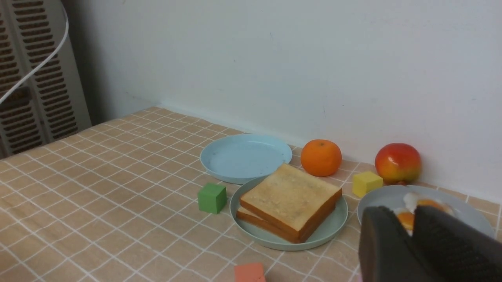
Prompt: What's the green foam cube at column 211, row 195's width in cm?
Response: 5.0

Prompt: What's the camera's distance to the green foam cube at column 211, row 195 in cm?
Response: 57.5

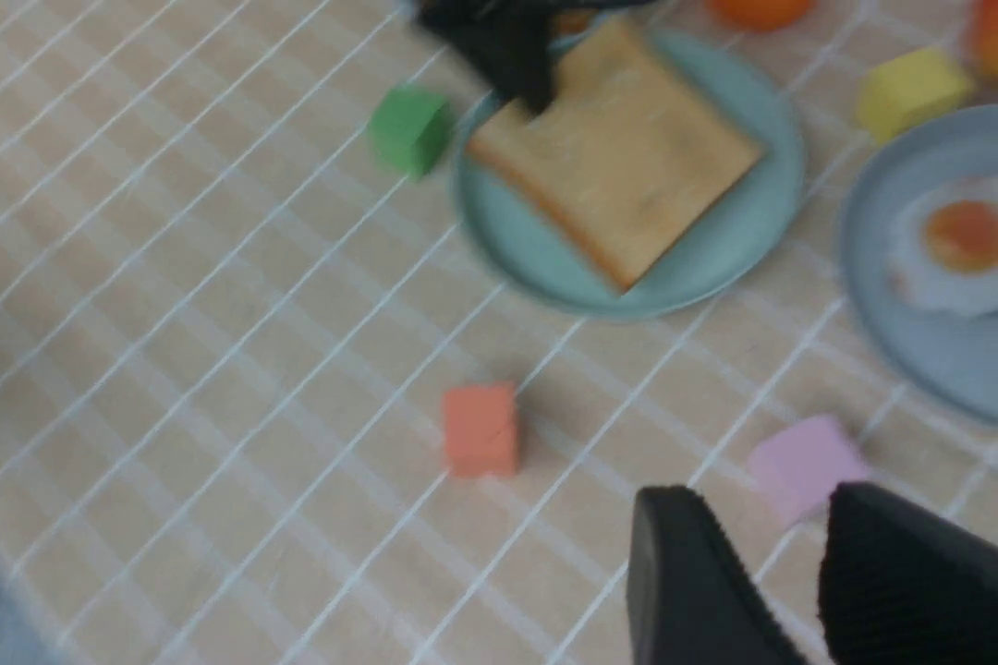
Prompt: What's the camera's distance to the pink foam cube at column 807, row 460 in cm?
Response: 37.3

